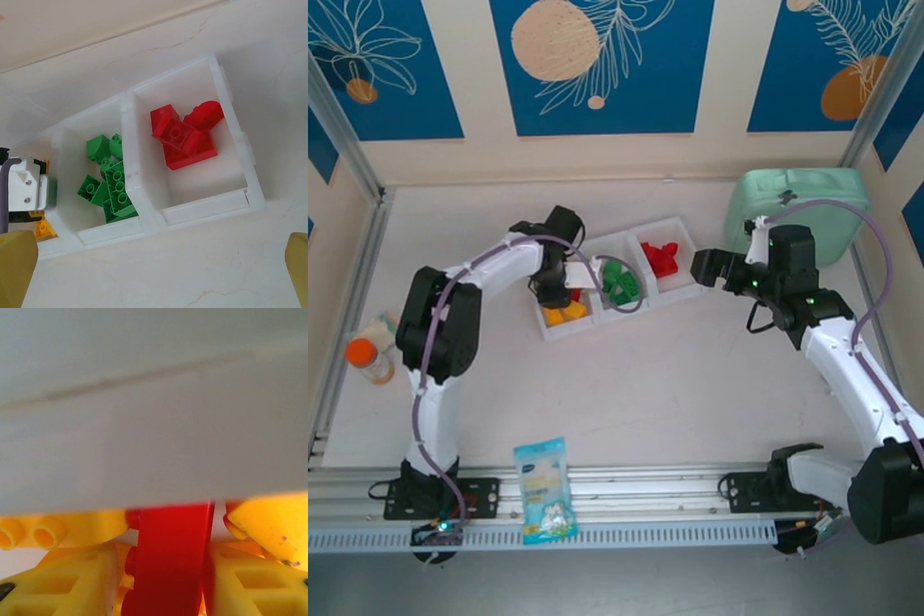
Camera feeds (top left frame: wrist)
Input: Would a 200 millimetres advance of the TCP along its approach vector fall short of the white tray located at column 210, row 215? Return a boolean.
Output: false
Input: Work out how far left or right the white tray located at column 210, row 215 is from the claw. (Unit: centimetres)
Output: right 5.2 centimetres
